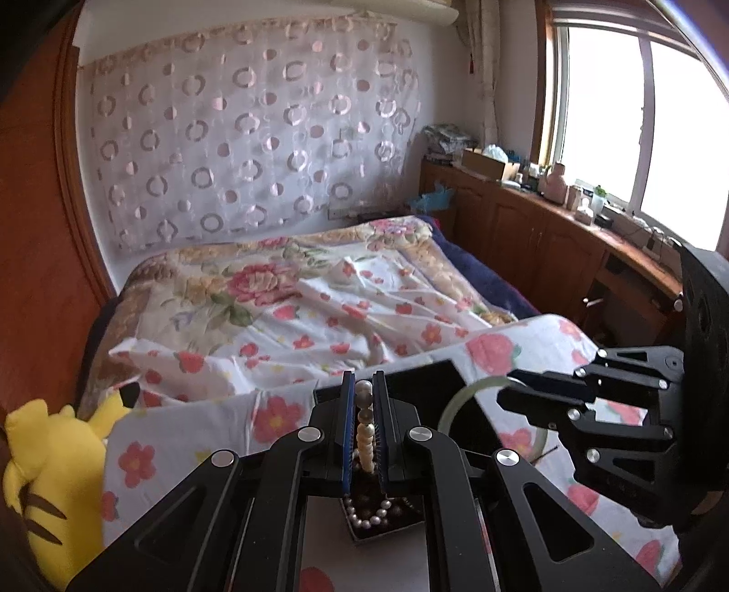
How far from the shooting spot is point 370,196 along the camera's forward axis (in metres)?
1.924

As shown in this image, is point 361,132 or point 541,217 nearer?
point 541,217

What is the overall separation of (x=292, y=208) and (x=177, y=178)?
835 mm

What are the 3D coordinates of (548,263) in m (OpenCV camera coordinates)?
(0.942, -0.236, 1.198)

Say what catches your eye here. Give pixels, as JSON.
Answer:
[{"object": "yellow plush toy", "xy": [55, 474]}, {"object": "bangle", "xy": [460, 396]}]

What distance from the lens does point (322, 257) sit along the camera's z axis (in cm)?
104.6

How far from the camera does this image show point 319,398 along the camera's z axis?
212 mm

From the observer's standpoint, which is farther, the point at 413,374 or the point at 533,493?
the point at 413,374

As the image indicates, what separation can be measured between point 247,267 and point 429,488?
105.0 cm

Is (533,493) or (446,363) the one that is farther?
(446,363)

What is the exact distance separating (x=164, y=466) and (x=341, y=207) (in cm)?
194.6

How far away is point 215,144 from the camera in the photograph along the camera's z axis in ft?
4.329

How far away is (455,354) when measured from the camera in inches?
12.82

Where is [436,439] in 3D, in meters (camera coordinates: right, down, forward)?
(0.021, 0.038, 0.074)

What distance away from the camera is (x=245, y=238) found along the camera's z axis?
5.813 feet

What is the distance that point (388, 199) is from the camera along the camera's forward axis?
198.0cm

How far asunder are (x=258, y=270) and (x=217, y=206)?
3.178ft

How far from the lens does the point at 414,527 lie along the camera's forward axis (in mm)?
136
